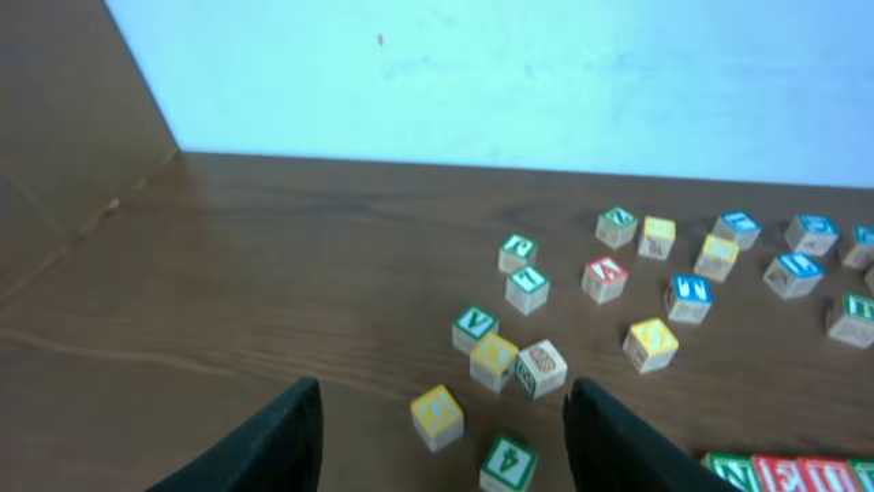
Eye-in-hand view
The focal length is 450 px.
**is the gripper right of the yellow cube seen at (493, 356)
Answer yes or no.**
no

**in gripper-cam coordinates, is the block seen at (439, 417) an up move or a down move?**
down

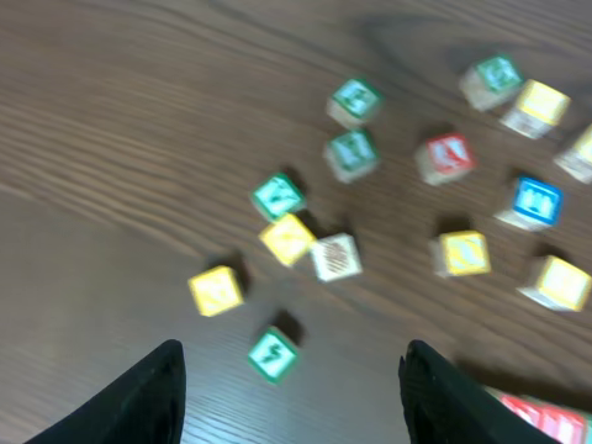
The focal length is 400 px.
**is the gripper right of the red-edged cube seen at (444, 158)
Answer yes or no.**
no

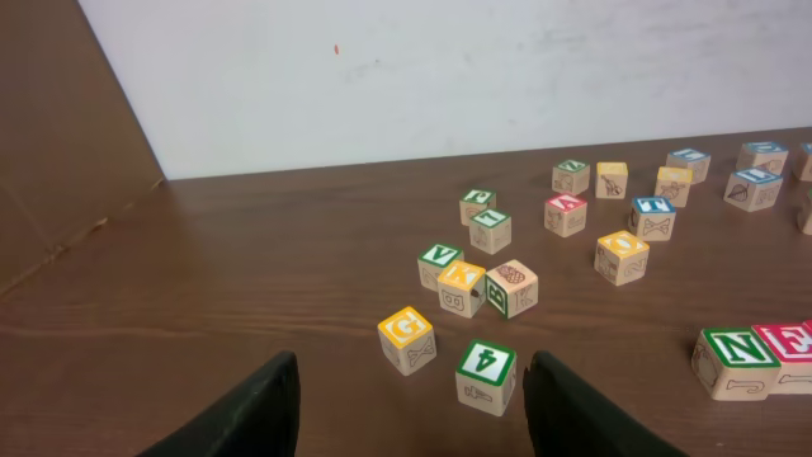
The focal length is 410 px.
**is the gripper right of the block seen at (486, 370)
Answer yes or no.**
no

